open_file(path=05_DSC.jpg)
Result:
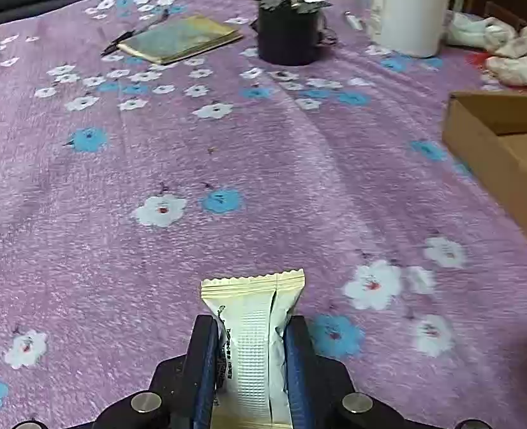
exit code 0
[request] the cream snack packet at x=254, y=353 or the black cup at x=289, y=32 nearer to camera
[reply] The cream snack packet
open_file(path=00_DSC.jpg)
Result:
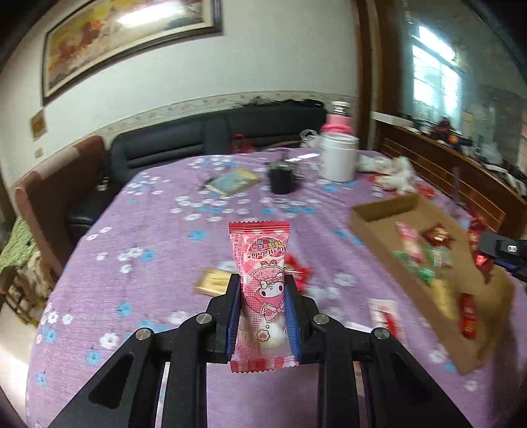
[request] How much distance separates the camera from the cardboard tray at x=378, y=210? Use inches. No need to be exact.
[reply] 12 in
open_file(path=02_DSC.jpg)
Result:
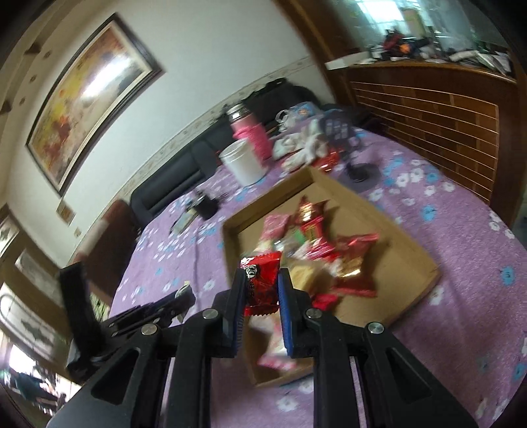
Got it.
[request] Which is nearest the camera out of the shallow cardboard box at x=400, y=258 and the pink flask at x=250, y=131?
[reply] The shallow cardboard box
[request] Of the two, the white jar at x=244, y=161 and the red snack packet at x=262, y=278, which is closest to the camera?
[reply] The red snack packet
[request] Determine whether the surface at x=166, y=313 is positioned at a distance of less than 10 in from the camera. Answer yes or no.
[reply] Yes
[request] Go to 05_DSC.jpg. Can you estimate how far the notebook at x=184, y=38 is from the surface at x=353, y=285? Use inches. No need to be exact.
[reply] 12 in
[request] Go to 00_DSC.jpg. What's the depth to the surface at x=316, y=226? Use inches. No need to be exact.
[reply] 12 in
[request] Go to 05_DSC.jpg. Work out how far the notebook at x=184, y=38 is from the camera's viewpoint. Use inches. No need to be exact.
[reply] 15 in
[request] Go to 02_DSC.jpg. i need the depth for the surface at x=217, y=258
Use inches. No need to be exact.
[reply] 15 in
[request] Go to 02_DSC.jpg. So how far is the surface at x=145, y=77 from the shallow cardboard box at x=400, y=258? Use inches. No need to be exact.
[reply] 78 in
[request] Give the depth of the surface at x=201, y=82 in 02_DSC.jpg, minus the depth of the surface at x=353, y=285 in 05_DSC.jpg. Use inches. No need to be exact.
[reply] 47 in
